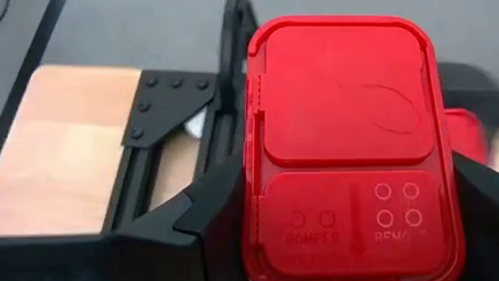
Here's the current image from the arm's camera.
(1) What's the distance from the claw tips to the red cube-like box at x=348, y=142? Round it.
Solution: 1 in.
